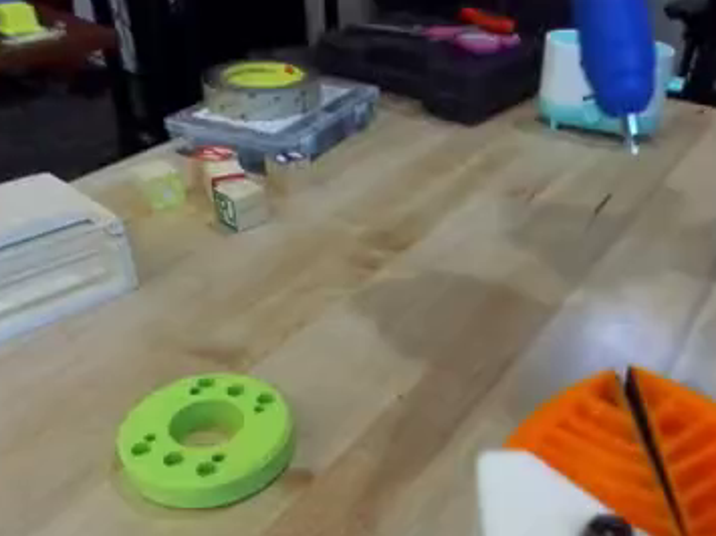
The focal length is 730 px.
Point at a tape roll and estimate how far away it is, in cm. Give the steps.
Location: (255, 91)
Endpoints: (204, 90), (319, 90)
Size in pixels = 319 - 204 = 115 px
Actual size ~ 10.9 cm
Depth = focal length * actual size / size in pixels = 730 * 10.9 / 115 = 69.2 cm
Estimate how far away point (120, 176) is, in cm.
66.9
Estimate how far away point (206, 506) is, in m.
0.36
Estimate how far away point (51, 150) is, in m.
2.86
